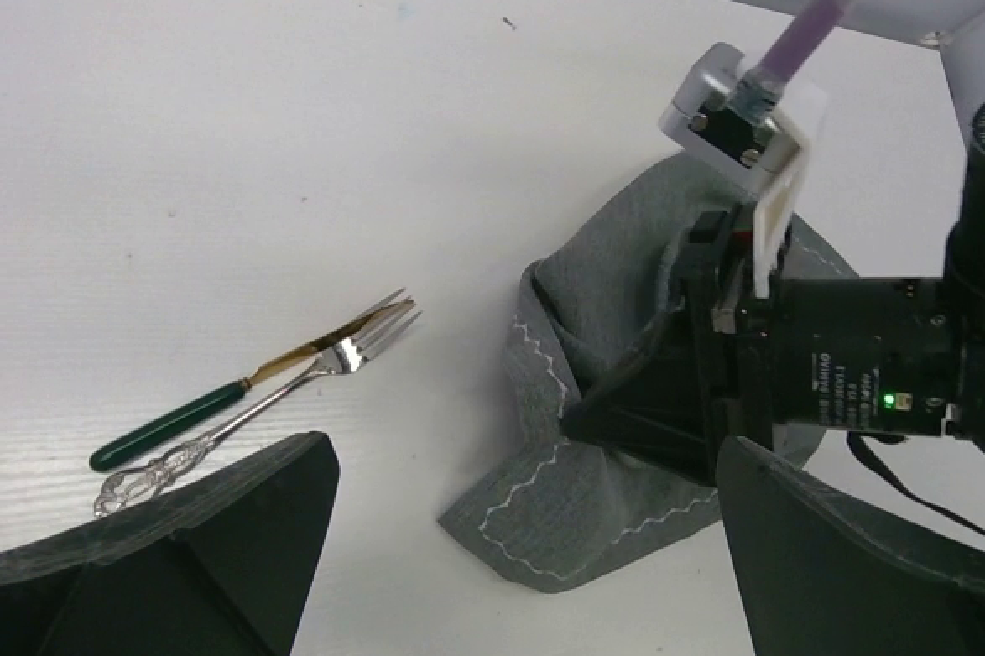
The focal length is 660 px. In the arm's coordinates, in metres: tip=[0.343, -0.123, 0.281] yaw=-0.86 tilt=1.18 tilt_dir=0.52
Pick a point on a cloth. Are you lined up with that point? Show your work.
Cloth: pixel (564, 512)
Going straight down, the gripper lands at: (343, 499)
Gap right in the image ≈ 0.115 m
Gap up in the image ≈ -0.006 m
Image right, in the arm's axes = (cos(yaw), sin(yaw)) = (cos(-0.86), sin(-0.86)) = (0.652, -0.758)
Image up, in the arm's axes = (-sin(yaw), cos(yaw)) = (0.758, 0.652)
Move = gap right × image right + gap up × image up = 0.115 × (0.652, -0.758) + (-0.006) × (0.758, 0.652) = (0.070, -0.091) m
Goal = tip + move = (0.343, -0.123) + (0.070, -0.091) = (0.413, -0.214) m
Distance to move = √(0.070² + (-0.091)²) = 0.115 m
Lined up (within 0.02 m)? 0.115 ≥ 0.02, so no
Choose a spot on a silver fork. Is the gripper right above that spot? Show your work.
Silver fork: pixel (140, 484)
Going straight down, the gripper lands at: (343, 499)
Gap right in the image ≈ -0.107 m
Gap up in the image ≈ 0.003 m
Image right, in the arm's axes = (cos(yaw), sin(yaw)) = (cos(-0.86), sin(-0.86)) = (0.652, -0.758)
Image up, in the arm's axes = (-sin(yaw), cos(yaw)) = (0.758, 0.652)
Move = gap right × image right + gap up × image up = -0.107 × (0.652, -0.758) + 0.003 × (0.758, 0.652) = (-0.067, 0.083) m
Goal = tip + move = (0.343, -0.123) + (-0.067, 0.083) = (0.276, -0.040) m
Distance to move = √((-0.067)² + 0.083²) = 0.107 m
Lined up (within 0.02 m)? 0.107 ≥ 0.02, so no
